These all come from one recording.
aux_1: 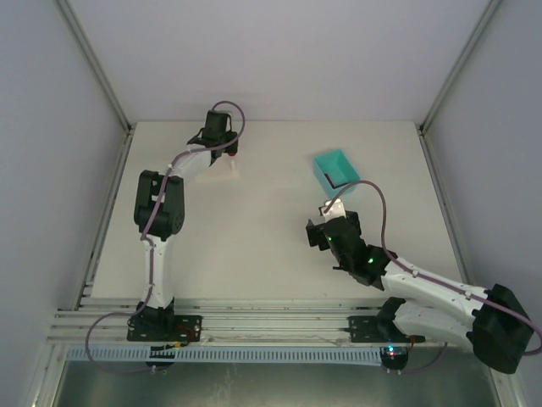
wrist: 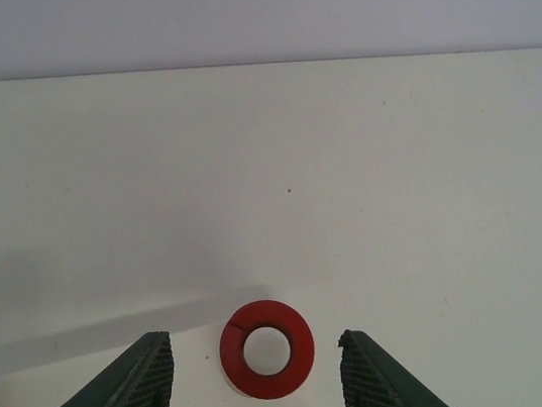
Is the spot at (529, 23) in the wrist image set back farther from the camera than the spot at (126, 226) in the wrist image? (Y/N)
Y
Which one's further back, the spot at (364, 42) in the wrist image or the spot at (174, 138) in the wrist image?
The spot at (364, 42) in the wrist image
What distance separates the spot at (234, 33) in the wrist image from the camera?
Approx. 23.4cm
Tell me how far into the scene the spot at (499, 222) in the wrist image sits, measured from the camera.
Approx. 21.9cm
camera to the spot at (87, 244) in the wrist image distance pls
Approx. 19.2cm
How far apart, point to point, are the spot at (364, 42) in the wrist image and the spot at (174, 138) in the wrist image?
Approx. 13.5cm
